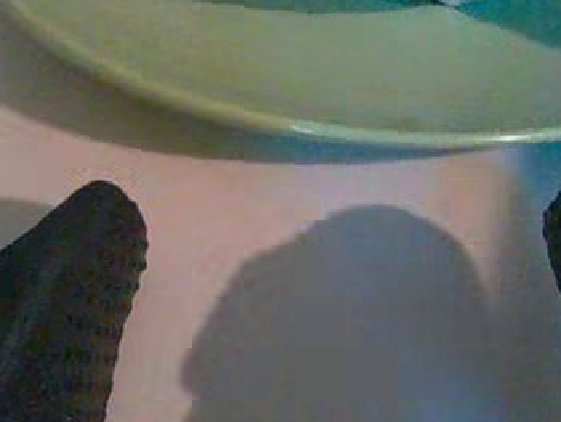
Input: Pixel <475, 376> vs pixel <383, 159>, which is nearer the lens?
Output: pixel <475, 376>
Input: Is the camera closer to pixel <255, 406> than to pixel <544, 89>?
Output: yes
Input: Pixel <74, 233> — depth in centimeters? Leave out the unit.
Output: 8.3
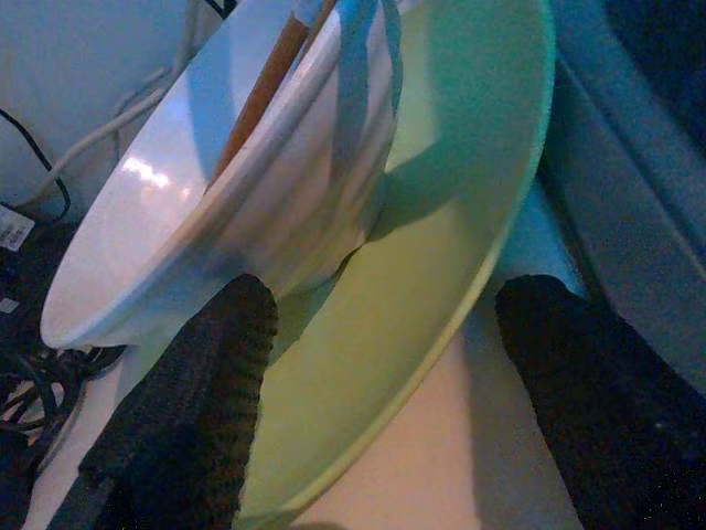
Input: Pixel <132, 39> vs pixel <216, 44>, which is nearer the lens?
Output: pixel <216, 44>
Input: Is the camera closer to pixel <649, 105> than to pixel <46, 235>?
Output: yes
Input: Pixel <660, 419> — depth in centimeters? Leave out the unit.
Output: 5.8
